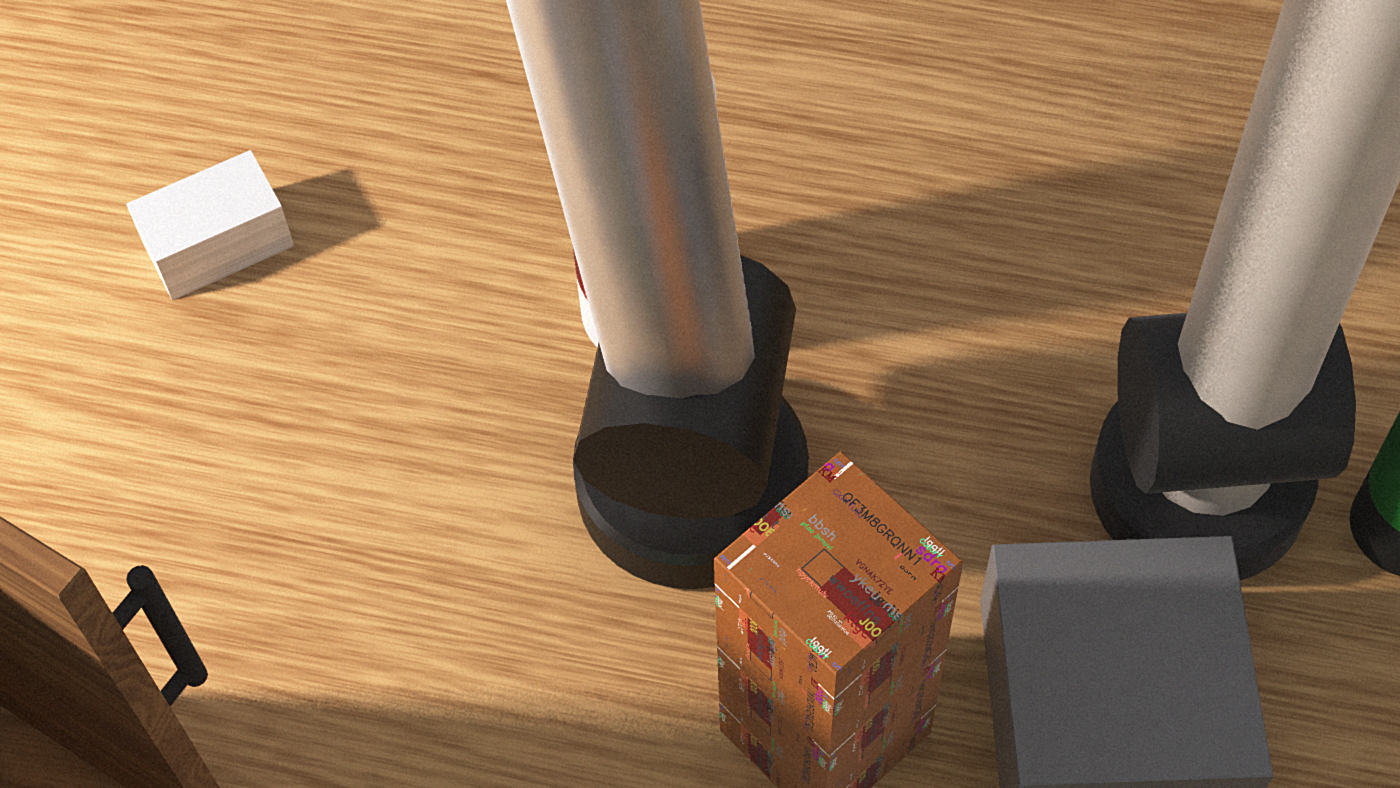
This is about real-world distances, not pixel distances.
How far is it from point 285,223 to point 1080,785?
52.3 cm

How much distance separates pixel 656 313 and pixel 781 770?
238mm

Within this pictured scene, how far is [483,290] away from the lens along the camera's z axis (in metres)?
1.184

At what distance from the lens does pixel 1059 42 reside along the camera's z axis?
126.2cm

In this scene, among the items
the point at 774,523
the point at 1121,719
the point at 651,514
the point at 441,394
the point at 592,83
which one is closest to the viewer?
the point at 592,83

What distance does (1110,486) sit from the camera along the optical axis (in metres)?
1.077

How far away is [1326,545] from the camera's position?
1095mm

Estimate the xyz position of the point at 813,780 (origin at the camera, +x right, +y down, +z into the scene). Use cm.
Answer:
(5.1, 17.5, 98.0)

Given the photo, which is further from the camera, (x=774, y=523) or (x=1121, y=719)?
(x=1121, y=719)

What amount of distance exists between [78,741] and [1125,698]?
0.485 meters

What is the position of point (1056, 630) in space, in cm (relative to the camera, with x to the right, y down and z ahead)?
(16.5, 11.0, 100.5)

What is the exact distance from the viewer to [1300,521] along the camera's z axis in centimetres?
106.7

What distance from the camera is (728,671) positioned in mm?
975

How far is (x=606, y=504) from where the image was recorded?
3.532 feet

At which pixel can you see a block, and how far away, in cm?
(211,224), 116.3 cm

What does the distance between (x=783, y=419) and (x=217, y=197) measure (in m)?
0.334

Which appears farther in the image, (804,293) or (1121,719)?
(804,293)

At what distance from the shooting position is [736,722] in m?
1.019
